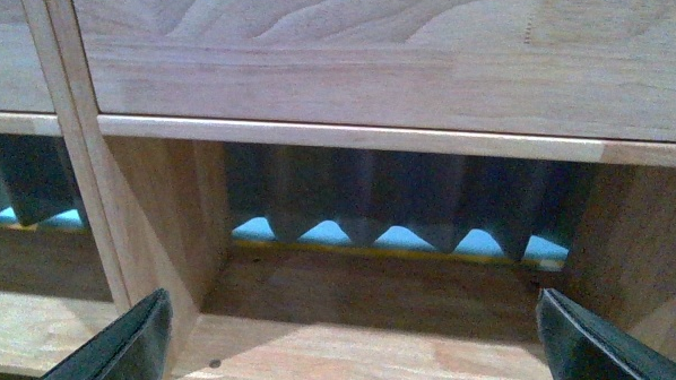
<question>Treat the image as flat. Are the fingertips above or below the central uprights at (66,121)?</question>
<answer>below</answer>
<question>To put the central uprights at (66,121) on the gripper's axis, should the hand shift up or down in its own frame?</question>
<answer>down</answer>
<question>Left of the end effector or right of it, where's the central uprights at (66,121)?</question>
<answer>left</answer>
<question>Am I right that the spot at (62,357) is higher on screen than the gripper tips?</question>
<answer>no</answer>
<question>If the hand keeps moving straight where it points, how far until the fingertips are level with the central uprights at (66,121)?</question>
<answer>about 285 millimetres</answer>
